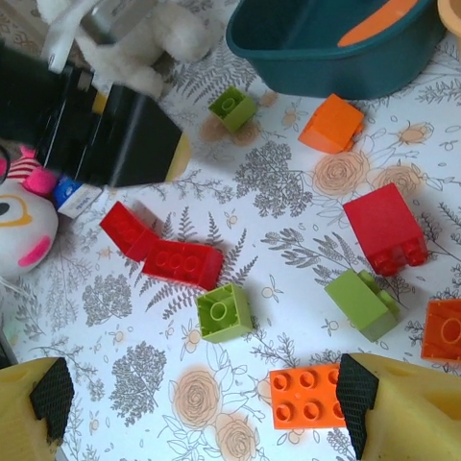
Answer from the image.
Coming at the orange brick @ (x=303, y=393) from the side opposite the green brick @ (x=232, y=108): is that the right or left in the camera image? right
Suppose someone nudged the green lego @ (x=369, y=307) closer to the gripper. In the camera's view, would it shift right or left? left
Were this image turned on its side clockwise, would the green brick @ (x=232, y=108) be shown above or below the green lego @ (x=369, y=307)? above
With two side-by-side cameras at this spot, which would have the bigger pixel offset between views: the green lego @ (x=369, y=307) or the green brick @ (x=232, y=108)? the green lego
To bring the orange brick @ (x=303, y=393) and the gripper together by moving only the orange brick @ (x=303, y=393), which way should it go in the camera view: left or right? left
Suppose the green lego @ (x=369, y=307) and the green brick @ (x=232, y=108) traded spots. Would the green lego @ (x=369, y=307) then be farther from the camera than the green brick @ (x=232, y=108)? yes
